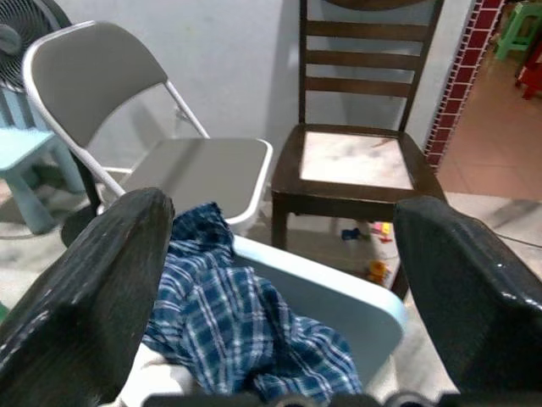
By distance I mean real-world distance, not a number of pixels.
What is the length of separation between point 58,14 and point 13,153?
582mm

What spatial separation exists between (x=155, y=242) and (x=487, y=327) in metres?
0.075

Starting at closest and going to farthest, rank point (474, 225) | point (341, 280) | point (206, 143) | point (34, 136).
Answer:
1. point (474, 225)
2. point (341, 280)
3. point (206, 143)
4. point (34, 136)

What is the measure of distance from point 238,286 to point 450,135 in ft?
3.759

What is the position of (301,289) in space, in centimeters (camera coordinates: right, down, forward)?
(3.4, 9.6, 37.0)

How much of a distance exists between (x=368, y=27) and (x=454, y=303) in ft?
3.490

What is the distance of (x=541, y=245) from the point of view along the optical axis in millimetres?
1292

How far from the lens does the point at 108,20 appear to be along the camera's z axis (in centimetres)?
113.1

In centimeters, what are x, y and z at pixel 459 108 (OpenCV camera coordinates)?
(61.0, -29.5, 110.6)

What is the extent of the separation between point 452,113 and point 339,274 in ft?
3.227

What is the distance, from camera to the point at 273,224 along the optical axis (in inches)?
35.34

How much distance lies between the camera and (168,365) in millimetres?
256

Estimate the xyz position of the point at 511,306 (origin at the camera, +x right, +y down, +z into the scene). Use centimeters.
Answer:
(4.2, 1.8, 5.9)

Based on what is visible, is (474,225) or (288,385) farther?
(288,385)

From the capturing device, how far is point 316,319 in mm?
383

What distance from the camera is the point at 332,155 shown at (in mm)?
963

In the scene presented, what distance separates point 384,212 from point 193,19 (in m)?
0.835

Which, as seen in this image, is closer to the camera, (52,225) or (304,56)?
(304,56)

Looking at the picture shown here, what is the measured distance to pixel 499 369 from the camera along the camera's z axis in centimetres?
6.4

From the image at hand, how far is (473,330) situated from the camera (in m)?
0.068

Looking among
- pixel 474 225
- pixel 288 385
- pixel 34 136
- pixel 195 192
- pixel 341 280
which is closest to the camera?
pixel 474 225

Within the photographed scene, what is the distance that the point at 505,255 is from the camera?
67 mm

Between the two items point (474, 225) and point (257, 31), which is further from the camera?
point (257, 31)
